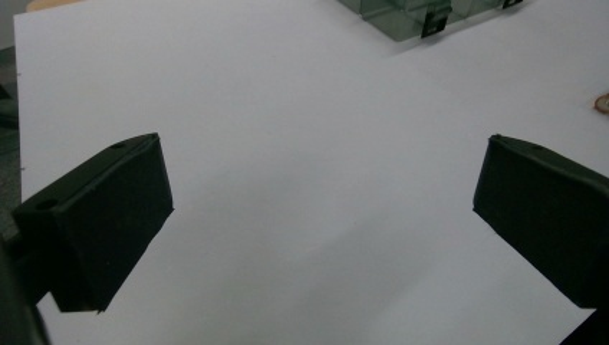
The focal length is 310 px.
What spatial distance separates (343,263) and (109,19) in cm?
35.6

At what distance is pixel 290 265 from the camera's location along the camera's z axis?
0.557 feet

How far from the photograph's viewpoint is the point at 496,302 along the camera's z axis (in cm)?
15.8

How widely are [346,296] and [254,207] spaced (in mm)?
74

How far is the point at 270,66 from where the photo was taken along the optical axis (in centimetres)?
28.2

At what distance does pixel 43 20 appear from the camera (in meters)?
0.329

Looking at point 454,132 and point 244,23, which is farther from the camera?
point 244,23

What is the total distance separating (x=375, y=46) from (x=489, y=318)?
24.5cm

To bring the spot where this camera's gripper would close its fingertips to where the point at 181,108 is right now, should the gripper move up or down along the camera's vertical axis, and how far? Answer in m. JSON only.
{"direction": "up", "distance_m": 0.046}

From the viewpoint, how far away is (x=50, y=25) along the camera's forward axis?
1.068 ft

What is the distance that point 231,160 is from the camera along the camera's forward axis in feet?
0.705

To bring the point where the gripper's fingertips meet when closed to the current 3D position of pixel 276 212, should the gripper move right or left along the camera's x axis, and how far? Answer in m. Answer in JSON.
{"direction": "left", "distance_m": 0.022}

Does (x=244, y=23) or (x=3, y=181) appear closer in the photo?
(x=244, y=23)

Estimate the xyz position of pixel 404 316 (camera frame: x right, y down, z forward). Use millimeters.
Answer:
(49, 71, 154)

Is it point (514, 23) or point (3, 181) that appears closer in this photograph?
point (514, 23)

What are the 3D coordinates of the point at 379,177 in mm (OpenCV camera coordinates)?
(50, 3, 206)

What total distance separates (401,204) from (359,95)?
0.348 feet

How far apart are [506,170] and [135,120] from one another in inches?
9.63

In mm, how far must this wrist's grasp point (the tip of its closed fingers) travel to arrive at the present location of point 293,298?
87

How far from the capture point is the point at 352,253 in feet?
0.571

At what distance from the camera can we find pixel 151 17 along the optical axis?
0.336 meters

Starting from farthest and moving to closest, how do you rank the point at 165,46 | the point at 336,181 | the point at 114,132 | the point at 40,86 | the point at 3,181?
the point at 3,181, the point at 165,46, the point at 40,86, the point at 114,132, the point at 336,181

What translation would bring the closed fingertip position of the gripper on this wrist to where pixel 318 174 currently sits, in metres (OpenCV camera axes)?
(0.004, 0.006, 0.100)

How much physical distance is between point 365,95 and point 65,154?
227 mm

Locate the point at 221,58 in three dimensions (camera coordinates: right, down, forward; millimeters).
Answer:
(-77, -107, 290)

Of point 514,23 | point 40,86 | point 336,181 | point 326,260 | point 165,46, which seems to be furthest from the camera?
point 514,23

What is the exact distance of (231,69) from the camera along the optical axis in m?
0.279
